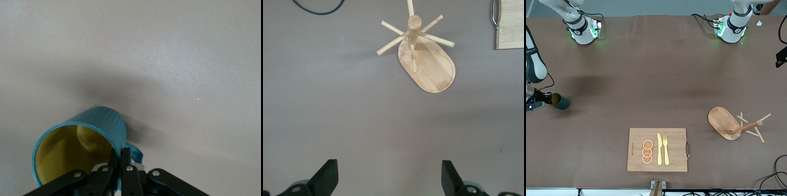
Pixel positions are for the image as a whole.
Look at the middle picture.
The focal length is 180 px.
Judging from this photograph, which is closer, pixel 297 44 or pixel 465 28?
pixel 465 28

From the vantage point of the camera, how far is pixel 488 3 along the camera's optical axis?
55.9 centimetres

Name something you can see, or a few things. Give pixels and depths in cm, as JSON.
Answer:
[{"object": "rack", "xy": [422, 60], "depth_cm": 58.9}]

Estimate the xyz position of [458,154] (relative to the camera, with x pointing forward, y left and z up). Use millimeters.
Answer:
(634, -239, -208)

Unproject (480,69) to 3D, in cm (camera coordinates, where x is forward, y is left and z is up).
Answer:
(58.8, -29.5, 9.7)

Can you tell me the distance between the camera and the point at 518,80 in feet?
1.92

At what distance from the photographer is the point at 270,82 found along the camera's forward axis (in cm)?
64.6

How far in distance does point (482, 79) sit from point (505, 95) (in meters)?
0.10

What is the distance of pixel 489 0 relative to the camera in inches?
21.95

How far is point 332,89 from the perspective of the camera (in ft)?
2.08

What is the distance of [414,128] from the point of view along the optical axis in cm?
63.3

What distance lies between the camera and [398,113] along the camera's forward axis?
0.63 meters

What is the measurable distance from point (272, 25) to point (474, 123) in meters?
0.78

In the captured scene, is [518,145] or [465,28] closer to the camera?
[465,28]

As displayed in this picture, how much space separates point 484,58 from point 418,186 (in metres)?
0.52

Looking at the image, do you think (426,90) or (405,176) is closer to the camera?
(426,90)

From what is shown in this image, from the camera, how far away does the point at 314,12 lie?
1.975ft

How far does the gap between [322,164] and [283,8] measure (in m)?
0.56
